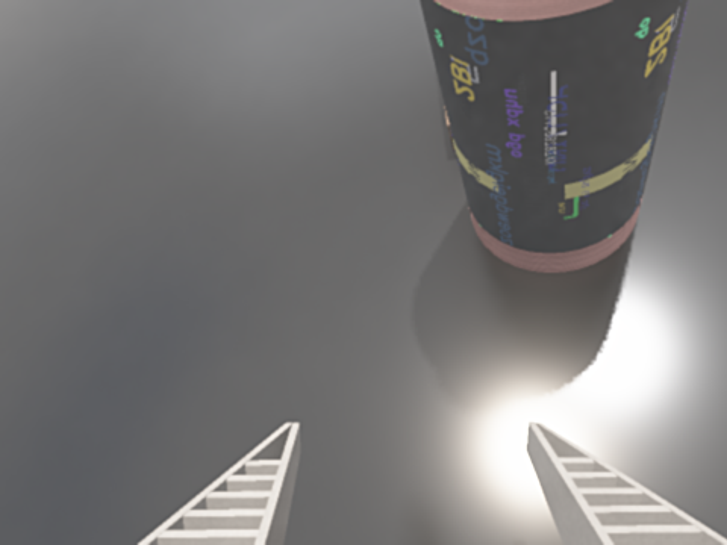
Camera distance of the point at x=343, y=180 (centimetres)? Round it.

26 centimetres

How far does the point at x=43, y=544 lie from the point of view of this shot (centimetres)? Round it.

22 centimetres

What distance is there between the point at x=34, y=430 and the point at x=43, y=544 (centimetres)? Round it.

5 centimetres

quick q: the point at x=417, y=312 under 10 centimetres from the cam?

no

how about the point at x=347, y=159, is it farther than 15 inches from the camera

no

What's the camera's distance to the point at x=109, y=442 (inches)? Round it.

9 inches

